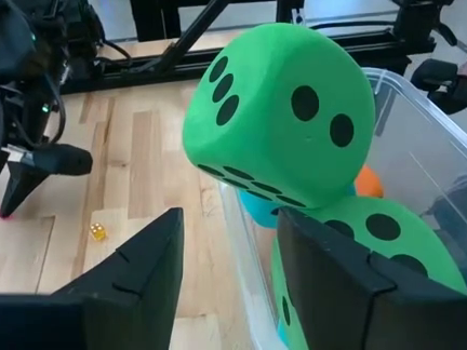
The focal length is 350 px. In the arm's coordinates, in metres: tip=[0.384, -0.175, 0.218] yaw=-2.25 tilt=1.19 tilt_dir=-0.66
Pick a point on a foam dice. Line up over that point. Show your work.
Foam dice: at (280, 116)
Where the gripper would land: below the image
Gap right in the image ~ 0.025 m
Gap up in the image ~ 0.061 m
Image right, in the arm's axes = (cos(yaw), sin(yaw)) = (cos(-2.25), sin(-2.25)) = (-0.628, -0.778)
Image up, in the arm's axes = (-sin(yaw), cos(yaw)) = (0.778, -0.628)
Move = gap right * image right + gap up * image up = 0.025 * (-0.628, -0.778) + 0.061 * (0.778, -0.628) = (0.032, -0.058) m
Goal = tip + move = (0.384, -0.175) + (0.032, -0.058) = (0.416, -0.233) m
Distance to move = sqrt(0.032**2 + (-0.058)**2) = 0.066 m
Already lined up (within 0.02 m)? 0.066 >= 0.02, so no
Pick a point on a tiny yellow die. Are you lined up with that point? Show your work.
Tiny yellow die: at (97, 231)
Where the gripper would land: below the image
Gap right in the image ~ -0.140 m
Gap up in the image ~ 0.170 m
Image right, in the arm's axes = (cos(yaw), sin(yaw)) = (cos(-2.25), sin(-2.25)) = (-0.628, -0.778)
Image up, in the arm's axes = (-sin(yaw), cos(yaw)) = (0.778, -0.628)
Move = gap right * image right + gap up * image up = -0.140 * (-0.628, -0.778) + 0.170 * (0.778, -0.628) = (0.220, 0.002) m
Goal = tip + move = (0.384, -0.175) + (0.220, 0.002) = (0.604, -0.173) m
Distance to move = sqrt(0.220**2 + 0.002**2) = 0.220 m
Lined up (within 0.02 m)? 0.220 >= 0.02, so no
